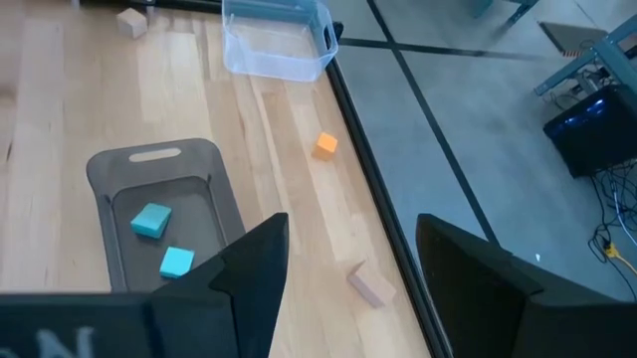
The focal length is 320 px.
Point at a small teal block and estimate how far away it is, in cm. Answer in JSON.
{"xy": [149, 223], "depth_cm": 37.6}
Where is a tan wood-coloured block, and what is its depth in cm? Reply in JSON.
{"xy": [374, 287], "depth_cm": 45.1}
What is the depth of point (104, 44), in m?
0.502
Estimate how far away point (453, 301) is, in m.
0.081
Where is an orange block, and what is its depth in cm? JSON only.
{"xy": [323, 150], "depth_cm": 53.3}
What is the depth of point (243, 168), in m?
0.492
